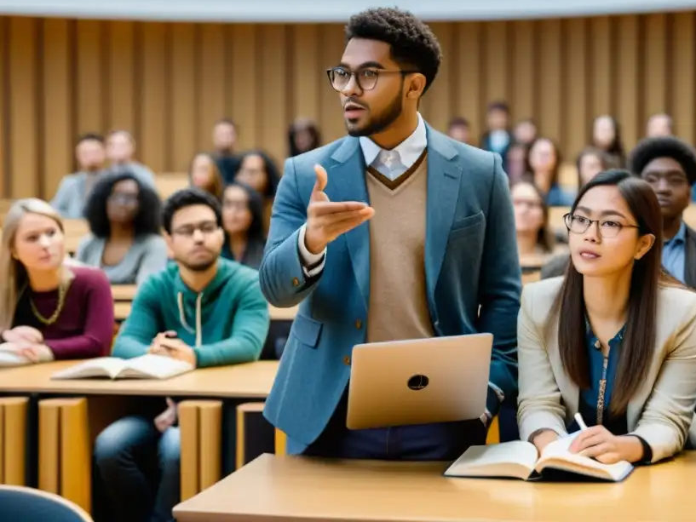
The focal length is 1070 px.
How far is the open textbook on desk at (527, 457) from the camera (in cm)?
201.8
